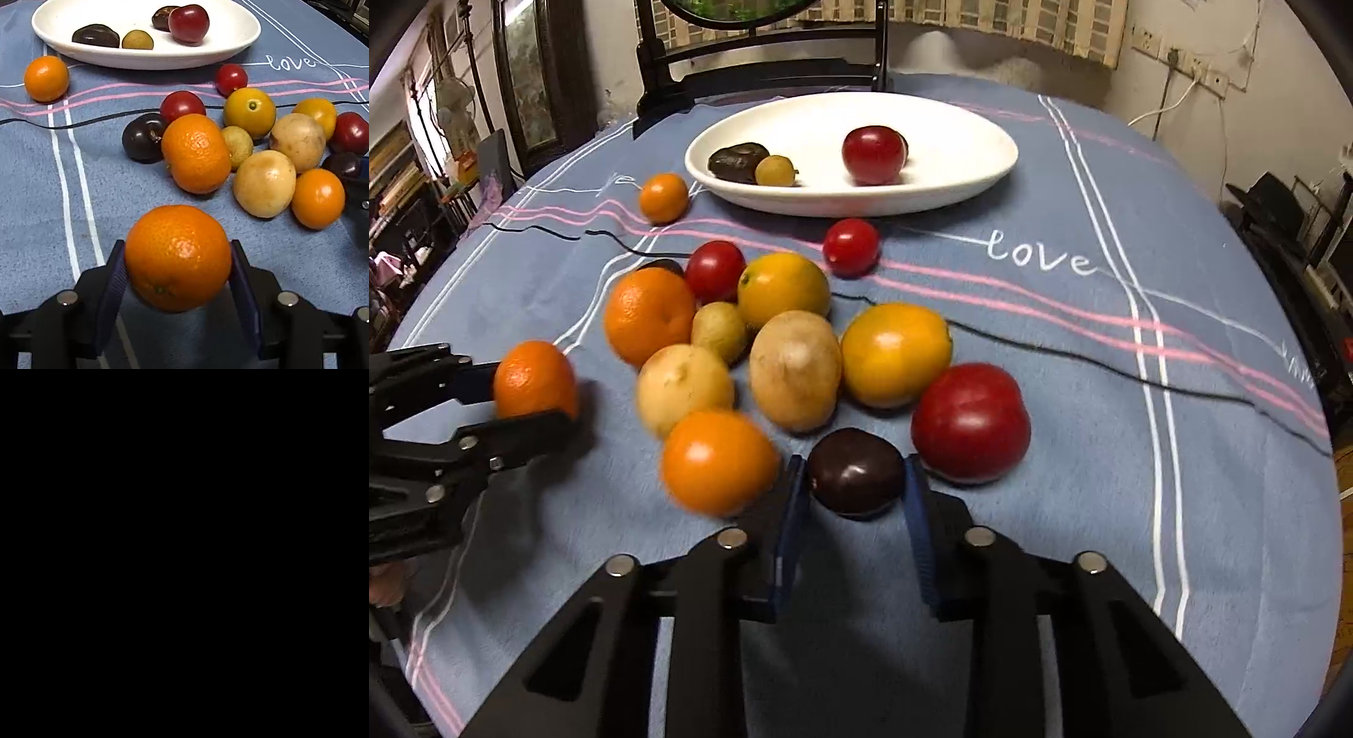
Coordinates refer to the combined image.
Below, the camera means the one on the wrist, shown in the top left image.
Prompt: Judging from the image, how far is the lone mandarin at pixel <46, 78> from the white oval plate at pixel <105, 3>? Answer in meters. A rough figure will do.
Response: 0.21 m

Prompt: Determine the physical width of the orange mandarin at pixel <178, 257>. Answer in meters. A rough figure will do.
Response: 0.04 m

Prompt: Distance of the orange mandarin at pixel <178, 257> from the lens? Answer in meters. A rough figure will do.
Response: 0.09 m

